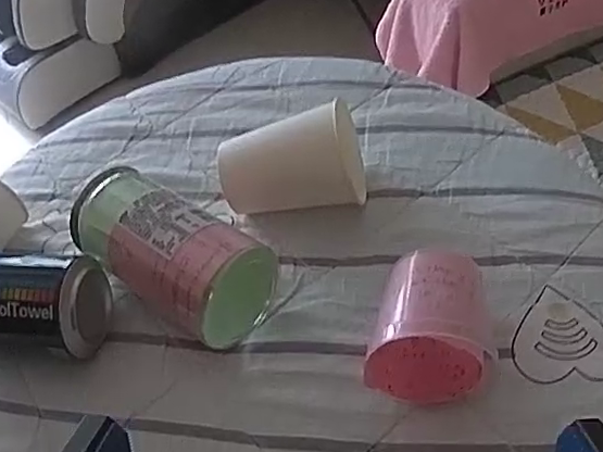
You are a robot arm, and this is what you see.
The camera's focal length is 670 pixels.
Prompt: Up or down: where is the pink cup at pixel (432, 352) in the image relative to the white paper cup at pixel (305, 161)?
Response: down

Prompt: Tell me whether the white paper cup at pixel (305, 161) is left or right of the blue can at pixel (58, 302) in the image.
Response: right

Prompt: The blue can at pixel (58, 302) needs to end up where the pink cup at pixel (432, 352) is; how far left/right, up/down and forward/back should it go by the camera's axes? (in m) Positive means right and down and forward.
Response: +0.211, +0.020, -0.042

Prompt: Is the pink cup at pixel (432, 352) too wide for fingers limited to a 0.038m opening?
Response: yes

